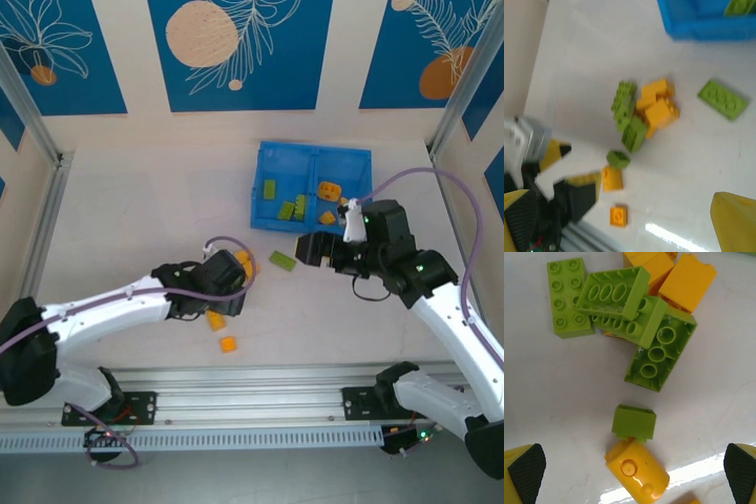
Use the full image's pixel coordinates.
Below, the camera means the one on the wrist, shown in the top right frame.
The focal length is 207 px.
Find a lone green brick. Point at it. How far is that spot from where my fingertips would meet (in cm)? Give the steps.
Where the fingertips would meet: pixel (623, 199), depth ≈ 9.4 cm
Lone green brick: pixel (722, 98), depth ≈ 29.1 cm
Ahead = object depth - fingertip depth = 29.1 - 9.4 = 19.7 cm
Right of the fingertips ≈ 14.3 cm
Down from the fingertips ≈ -7.2 cm
Total distance = sqrt(ahead^2 + right^2 + down^2) = sqrt(19.7^2 + 14.3^2 + (-7.2)^2) = 25.4 cm
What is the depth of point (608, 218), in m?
0.396
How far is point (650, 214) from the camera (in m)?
0.341
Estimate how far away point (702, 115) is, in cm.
31.3
